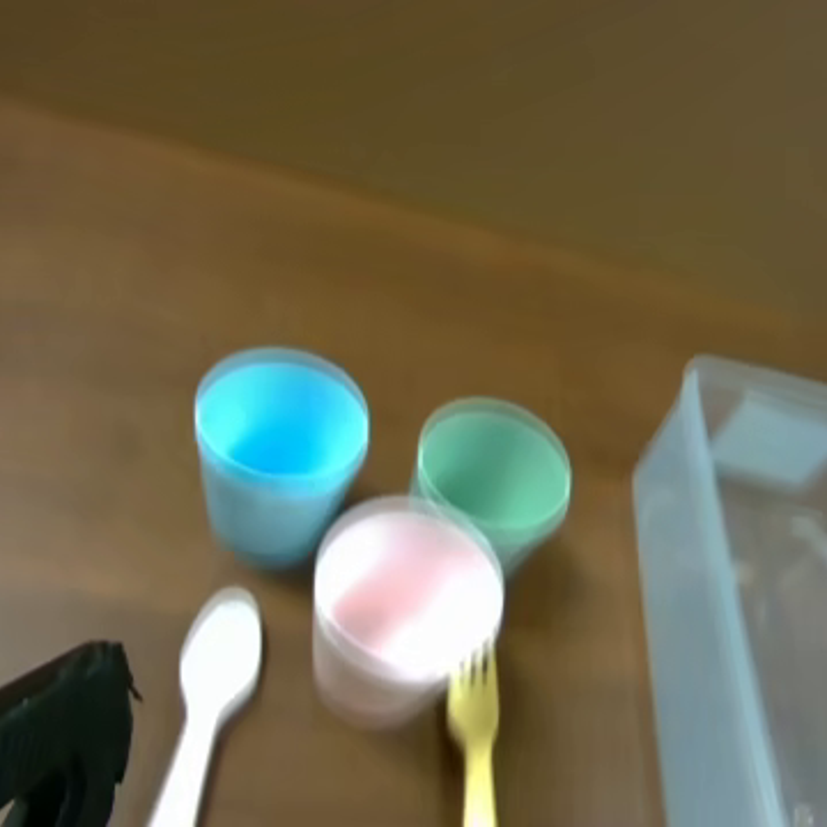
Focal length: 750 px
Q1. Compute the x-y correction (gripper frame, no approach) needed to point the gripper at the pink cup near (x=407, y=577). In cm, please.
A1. Aligning the claw with the pink cup near (x=407, y=577) in the gripper's frame takes 3.8 centimeters to the left and 14.2 centimeters down.

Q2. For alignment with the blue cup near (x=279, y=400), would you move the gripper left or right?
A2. For the blue cup near (x=279, y=400), it's left.

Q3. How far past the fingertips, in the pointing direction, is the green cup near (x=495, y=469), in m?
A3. That'd be 0.275 meters.

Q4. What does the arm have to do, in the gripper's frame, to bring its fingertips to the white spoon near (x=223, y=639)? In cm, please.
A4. Go 12.2 centimeters to the left, 16.8 centimeters down and 18.7 centimeters forward.

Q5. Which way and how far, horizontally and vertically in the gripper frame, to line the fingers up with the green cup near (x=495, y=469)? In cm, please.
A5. The sideways and vertical offset from the gripper's axis to the green cup near (x=495, y=469) is 0.1 centimeters to the right and 13.0 centimeters down.

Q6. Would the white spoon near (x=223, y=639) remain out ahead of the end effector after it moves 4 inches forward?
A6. yes

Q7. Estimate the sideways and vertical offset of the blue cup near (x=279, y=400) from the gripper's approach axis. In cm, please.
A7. The sideways and vertical offset from the gripper's axis to the blue cup near (x=279, y=400) is 10.5 centimeters to the left and 8.3 centimeters down.

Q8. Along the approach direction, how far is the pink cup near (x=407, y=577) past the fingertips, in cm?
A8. Around 20.0 centimeters forward.

